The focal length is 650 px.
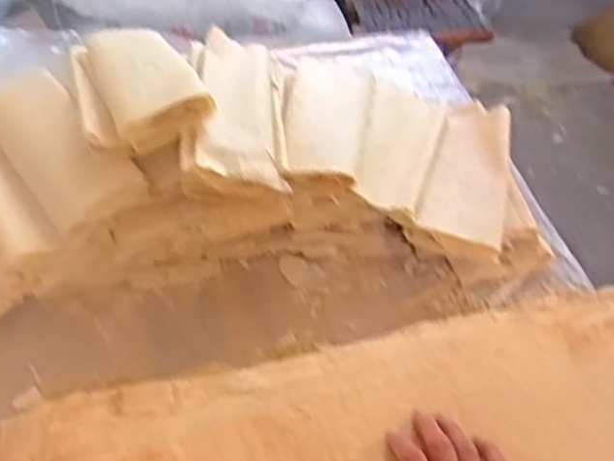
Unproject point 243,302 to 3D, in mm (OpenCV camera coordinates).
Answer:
(-76, 86, 765)

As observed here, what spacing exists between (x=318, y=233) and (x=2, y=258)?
1.204 feet

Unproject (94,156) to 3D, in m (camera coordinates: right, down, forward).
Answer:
(-0.241, -0.084, 0.724)

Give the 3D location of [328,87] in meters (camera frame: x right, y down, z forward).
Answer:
(0.030, -0.196, 0.886)

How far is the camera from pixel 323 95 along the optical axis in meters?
0.867

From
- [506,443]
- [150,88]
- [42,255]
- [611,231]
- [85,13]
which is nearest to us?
[506,443]

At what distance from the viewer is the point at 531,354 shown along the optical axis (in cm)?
68.9

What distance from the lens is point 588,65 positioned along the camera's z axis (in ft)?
6.873

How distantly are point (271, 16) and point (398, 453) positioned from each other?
1556 millimetres

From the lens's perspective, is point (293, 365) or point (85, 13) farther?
point (85, 13)

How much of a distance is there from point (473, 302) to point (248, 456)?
1.104ft

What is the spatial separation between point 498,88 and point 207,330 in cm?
163.8

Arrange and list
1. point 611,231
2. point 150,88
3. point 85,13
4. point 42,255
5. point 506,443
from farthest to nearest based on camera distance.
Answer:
1. point 85,13
2. point 611,231
3. point 150,88
4. point 42,255
5. point 506,443

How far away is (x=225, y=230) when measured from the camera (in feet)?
2.410

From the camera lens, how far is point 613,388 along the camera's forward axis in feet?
2.175

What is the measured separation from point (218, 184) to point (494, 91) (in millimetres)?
1619

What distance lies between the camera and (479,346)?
27.16 inches

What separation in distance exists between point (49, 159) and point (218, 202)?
20.2 centimetres

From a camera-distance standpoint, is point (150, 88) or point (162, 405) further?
point (150, 88)

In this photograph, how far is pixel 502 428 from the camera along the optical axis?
62.5 centimetres

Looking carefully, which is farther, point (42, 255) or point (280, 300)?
point (280, 300)

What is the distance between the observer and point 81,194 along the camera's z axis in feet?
2.334

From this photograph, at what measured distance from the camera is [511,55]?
80.60 inches
